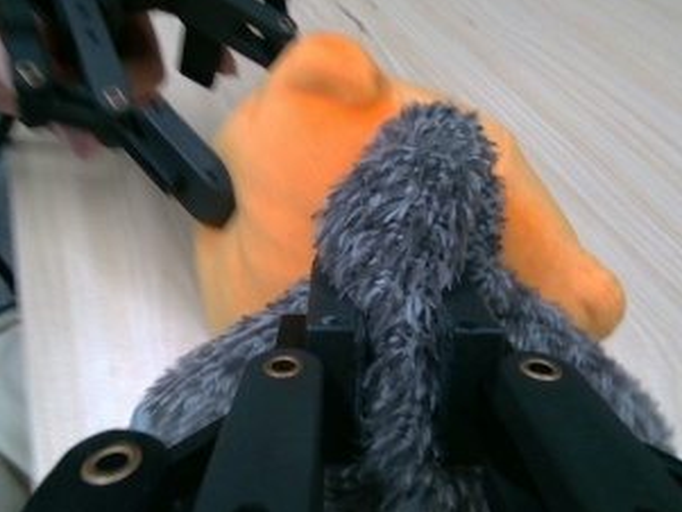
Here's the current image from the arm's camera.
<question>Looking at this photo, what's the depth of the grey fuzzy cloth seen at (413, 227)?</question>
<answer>around 8.5 centimeters</answer>
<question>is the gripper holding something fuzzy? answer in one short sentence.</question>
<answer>yes, it's pinching a fuzzy item between its jaws.</answer>
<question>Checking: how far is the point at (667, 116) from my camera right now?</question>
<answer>around 31.4 centimeters</answer>
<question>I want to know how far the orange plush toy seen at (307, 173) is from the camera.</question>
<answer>around 13.9 centimeters</answer>
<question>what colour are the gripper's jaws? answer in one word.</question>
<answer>black</answer>
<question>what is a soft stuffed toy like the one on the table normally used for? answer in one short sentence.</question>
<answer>it's normally used for playing with or cuddling.</answer>
